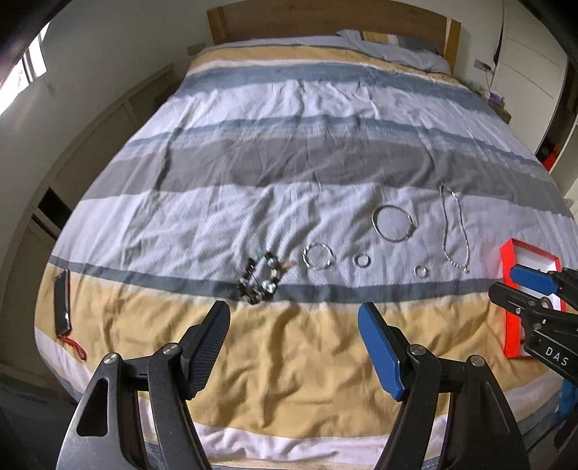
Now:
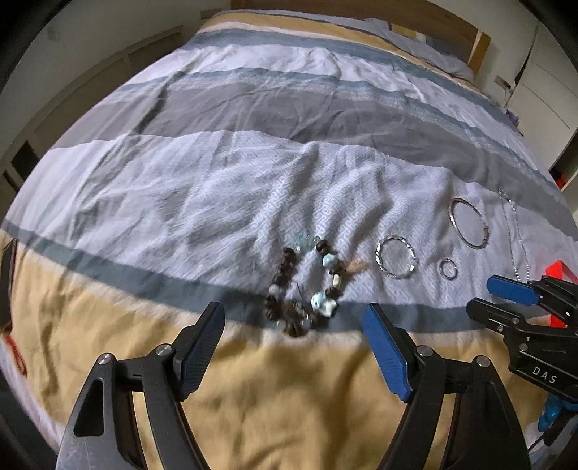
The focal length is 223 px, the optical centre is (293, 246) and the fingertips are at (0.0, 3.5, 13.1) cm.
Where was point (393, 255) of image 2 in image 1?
[316, 255]
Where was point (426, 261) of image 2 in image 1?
[341, 257]
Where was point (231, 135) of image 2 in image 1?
[218, 189]
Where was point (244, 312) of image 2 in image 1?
[227, 293]
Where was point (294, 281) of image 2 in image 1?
[253, 275]
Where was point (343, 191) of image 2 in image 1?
[284, 219]
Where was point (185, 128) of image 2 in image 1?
[188, 184]
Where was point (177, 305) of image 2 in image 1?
[194, 294]
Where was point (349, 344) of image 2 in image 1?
[282, 307]
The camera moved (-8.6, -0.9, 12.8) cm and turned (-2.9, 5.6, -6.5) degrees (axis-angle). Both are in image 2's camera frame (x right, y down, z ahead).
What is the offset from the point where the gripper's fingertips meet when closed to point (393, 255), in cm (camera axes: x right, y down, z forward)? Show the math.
In image 1: (316, 255)
Lens distortion: too large to triangulate
Estimated depth ≈ 17.7 cm
Right of the camera ≈ 8.6 cm
Down from the camera ≈ 0.8 cm
Offset = (right, down, depth) - fingertips = (8.6, 0.8, 17.7) - (0.0, 3.5, 13.1) = (8.6, -2.7, 4.6) cm
Between the fingers? no
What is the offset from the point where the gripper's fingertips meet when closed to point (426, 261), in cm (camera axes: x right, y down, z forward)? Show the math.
In image 1: (341, 257)
Lens distortion: too large to triangulate
Estimated depth ≈ 17.7 cm
Right of the camera ≈ 12.0 cm
Down from the camera ≈ 1.4 cm
Offset = (right, down, depth) - fingertips = (12.0, 1.4, 17.7) - (0.0, 3.5, 13.1) = (12.0, -2.1, 4.6) cm
Between the fingers? no
